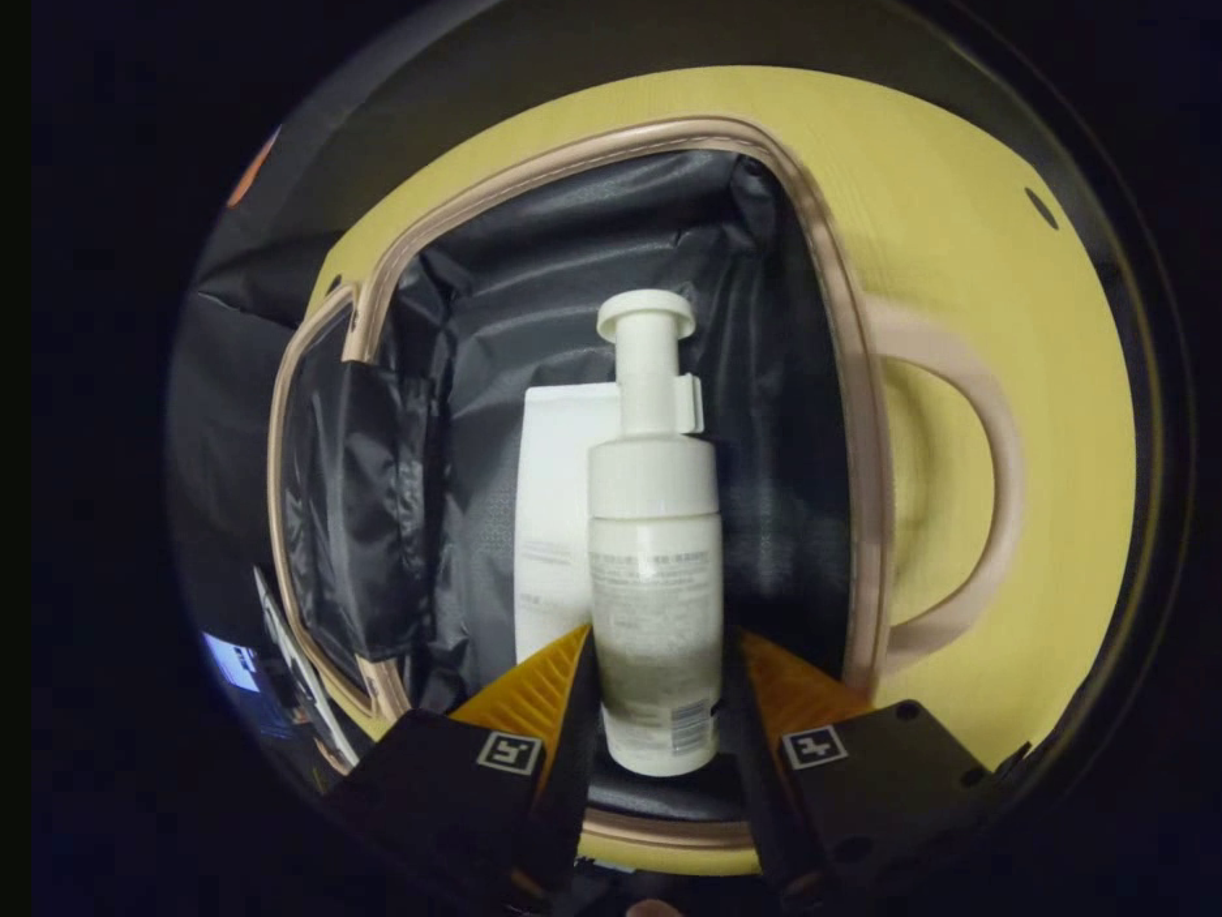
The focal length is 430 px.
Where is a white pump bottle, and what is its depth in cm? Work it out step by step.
Location: (654, 527)
Edges: (589, 535), (721, 530)
Size in the image = √((721 - 589)² + (535 - 530)²) = 132 px
True size ≈ 3.7 cm
Depth = focal length · true size / size in the image = 430 · 3.7 / 132 = 12.1 cm
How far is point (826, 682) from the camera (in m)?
0.093
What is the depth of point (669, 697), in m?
0.111
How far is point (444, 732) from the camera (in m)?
0.067
